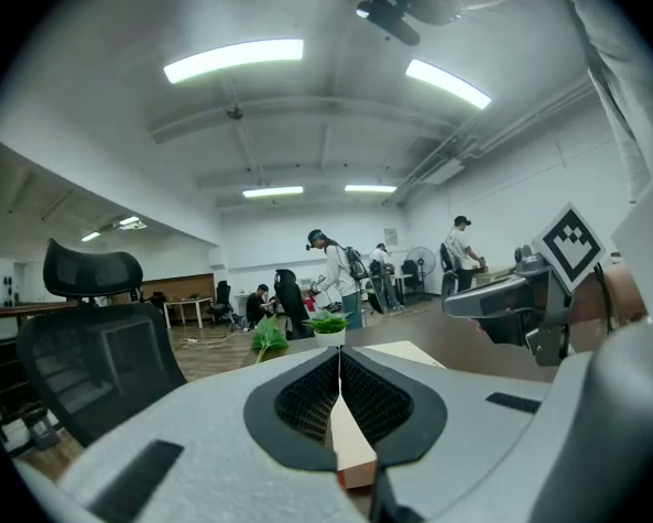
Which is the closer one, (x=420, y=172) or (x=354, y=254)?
(x=354, y=254)

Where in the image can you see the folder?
(354,443)

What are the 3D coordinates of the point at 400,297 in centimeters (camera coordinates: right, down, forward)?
(188.8, 93.5, 399.5)

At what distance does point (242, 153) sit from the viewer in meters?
2.713

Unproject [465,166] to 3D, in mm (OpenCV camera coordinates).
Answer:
(2809, -1967, 2518)

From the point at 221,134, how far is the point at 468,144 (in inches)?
166.72

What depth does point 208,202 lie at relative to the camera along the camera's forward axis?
3.609m

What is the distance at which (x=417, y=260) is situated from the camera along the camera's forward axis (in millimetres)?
4508

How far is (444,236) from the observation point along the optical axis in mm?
3621

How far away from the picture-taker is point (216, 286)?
4231 mm

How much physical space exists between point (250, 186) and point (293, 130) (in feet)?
5.320

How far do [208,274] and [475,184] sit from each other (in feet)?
22.675

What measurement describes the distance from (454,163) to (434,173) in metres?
0.485

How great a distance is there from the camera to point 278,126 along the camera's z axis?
227.2 centimetres

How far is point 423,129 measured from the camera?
7.241ft

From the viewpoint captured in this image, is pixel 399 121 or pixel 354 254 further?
pixel 399 121

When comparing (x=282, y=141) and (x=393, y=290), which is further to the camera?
(x=393, y=290)

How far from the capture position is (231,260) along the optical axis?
14.138ft
